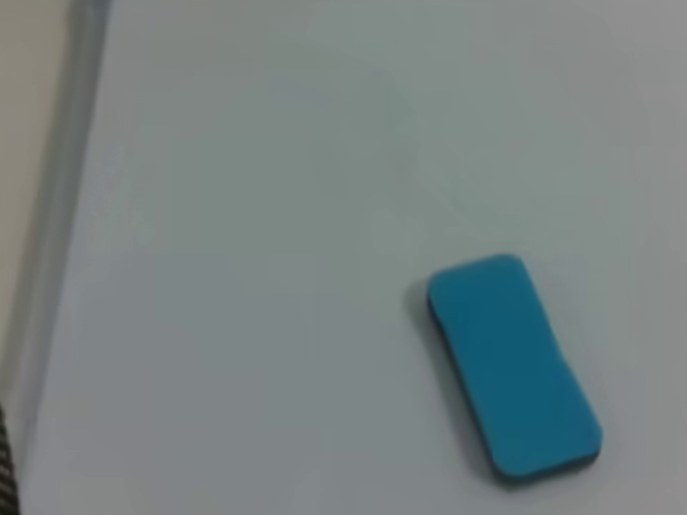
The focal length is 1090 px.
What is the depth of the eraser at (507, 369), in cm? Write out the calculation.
True size ≈ 4.8 cm
Opposite edges: (461, 388), (559, 349)
Size in pixels = √((559 - 461)² + (388 - 349)²) = 105 px
Distance = focal length × true size / size in pixels = 1090 × 4.8 / 105 = 49.8 cm
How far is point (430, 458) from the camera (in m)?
0.469
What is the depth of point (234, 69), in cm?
63.1
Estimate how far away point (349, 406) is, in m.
0.487
